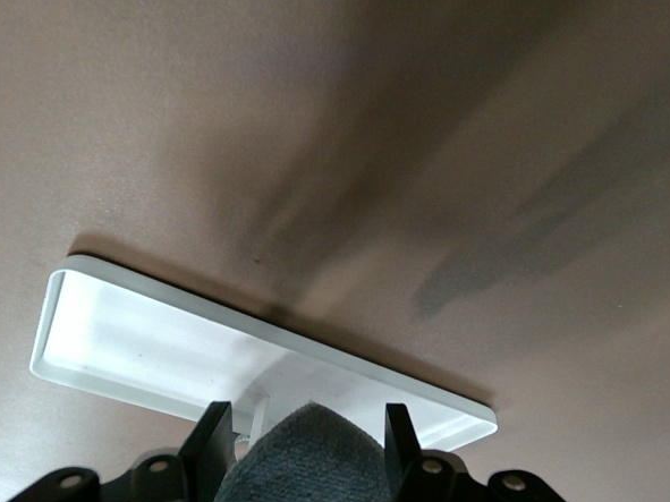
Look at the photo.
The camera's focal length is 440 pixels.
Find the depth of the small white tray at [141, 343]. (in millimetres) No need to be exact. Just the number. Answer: 213
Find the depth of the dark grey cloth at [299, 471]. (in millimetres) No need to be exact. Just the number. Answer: 157
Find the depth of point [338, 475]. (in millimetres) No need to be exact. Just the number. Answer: 160
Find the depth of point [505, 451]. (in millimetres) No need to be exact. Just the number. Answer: 295
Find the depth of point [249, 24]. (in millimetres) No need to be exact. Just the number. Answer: 110
